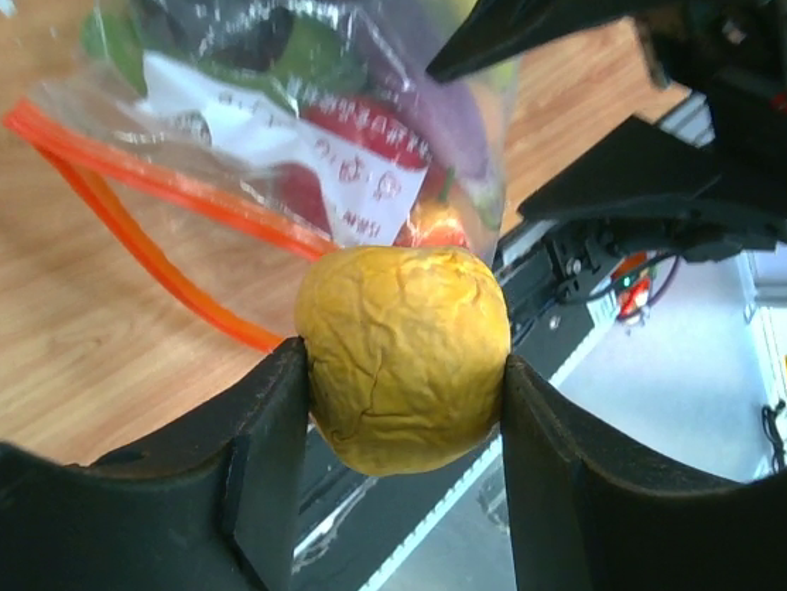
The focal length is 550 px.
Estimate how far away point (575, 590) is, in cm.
7.0
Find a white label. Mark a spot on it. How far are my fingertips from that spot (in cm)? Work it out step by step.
Where the fingertips would meet: pixel (407, 360), depth: about 14.9 cm
White label: pixel (368, 191), depth: about 24.7 cm
Forward = object depth - fingertip depth = 24.7 - 14.9 = 9.8 cm
Right of the fingertips: about -1.8 cm
Down from the fingertips: about -6.3 cm
Distance = sqrt(forward^2 + right^2 + down^2) = sqrt(9.8^2 + (-1.8)^2 + (-6.3)^2) = 11.8 cm
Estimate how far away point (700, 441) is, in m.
0.651
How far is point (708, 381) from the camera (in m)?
0.666
